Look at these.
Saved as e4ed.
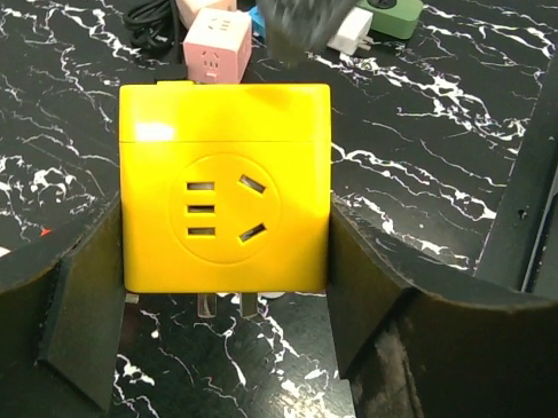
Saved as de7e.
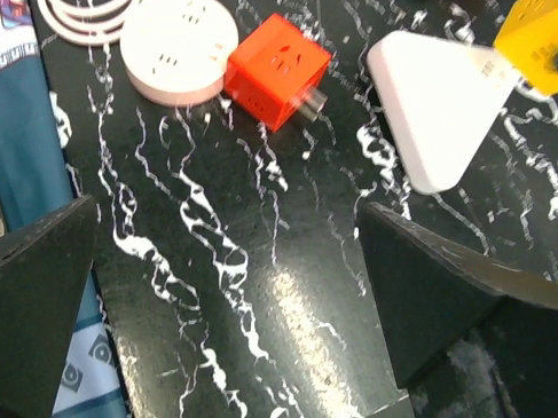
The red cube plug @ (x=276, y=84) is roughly 75 millimetres across.
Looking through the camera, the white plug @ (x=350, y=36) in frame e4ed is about 510 millimetres away.
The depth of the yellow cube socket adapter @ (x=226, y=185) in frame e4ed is 125 millimetres.
